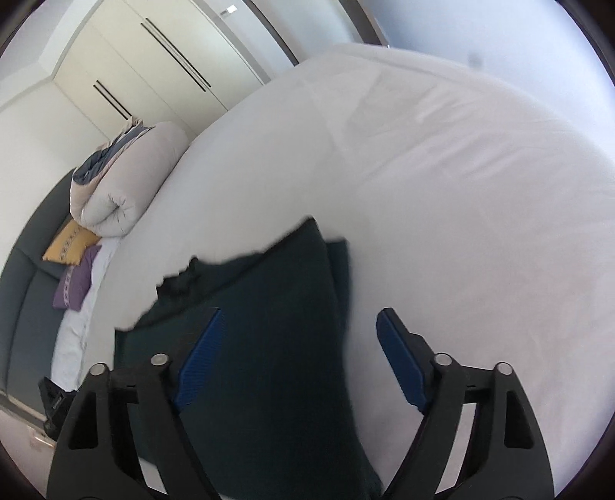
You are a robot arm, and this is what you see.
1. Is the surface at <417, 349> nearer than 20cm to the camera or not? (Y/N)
Y
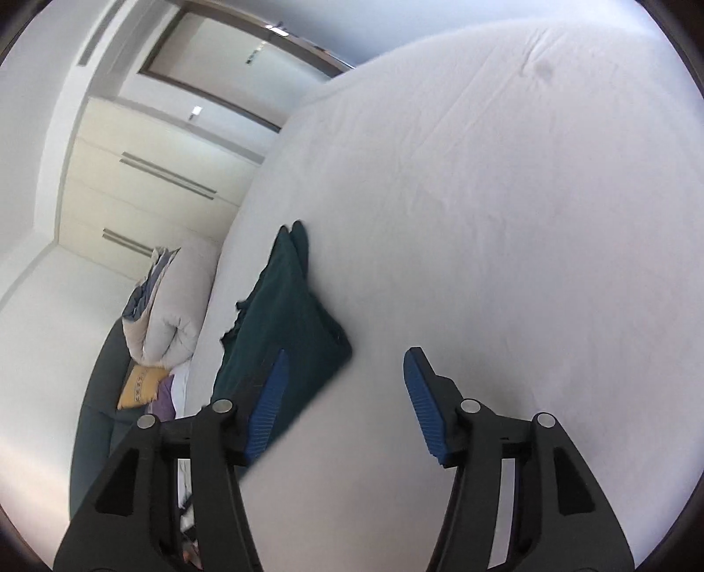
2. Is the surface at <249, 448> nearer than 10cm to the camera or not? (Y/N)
Y
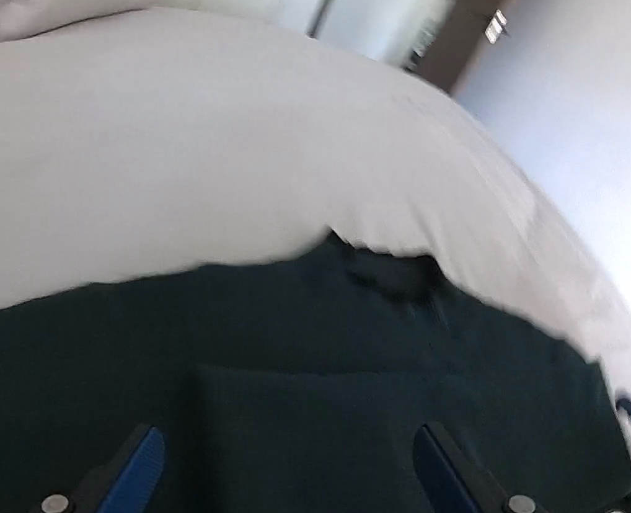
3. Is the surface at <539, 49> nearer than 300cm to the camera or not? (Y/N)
Y
